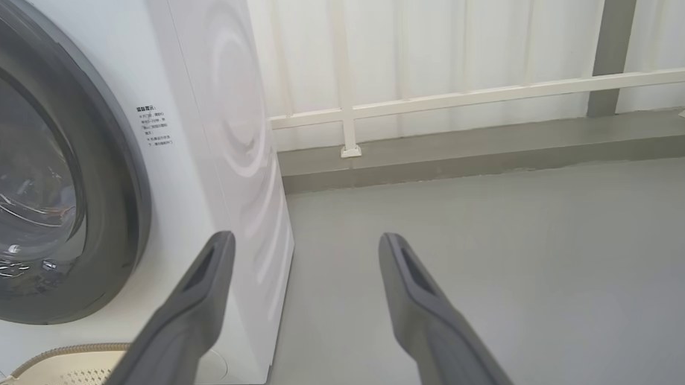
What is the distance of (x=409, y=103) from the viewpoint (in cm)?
135.3

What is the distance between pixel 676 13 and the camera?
47.53 inches

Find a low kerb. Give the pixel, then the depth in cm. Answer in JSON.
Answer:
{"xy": [490, 146], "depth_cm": 131.6}

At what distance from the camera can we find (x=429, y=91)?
1.381 meters

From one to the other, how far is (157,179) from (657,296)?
35.85 inches

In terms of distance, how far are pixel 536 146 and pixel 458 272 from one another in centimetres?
64.5

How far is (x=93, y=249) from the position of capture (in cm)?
43.0

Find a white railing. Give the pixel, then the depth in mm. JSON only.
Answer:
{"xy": [342, 27], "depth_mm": 1243}

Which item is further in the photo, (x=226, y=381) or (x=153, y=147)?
(x=226, y=381)

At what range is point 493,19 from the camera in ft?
4.158

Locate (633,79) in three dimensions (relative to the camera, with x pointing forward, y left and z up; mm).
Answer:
(1274, -917, 357)

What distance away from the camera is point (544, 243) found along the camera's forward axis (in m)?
0.937

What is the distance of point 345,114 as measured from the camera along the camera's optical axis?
4.438 ft

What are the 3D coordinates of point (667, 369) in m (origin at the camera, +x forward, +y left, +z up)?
(0.604, -0.509, -0.279)

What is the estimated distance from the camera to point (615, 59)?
127.8 centimetres

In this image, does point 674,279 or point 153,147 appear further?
point 674,279

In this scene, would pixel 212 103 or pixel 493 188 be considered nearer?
pixel 212 103

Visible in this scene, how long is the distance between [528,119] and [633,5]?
43.3 centimetres

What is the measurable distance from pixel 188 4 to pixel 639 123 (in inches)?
59.24
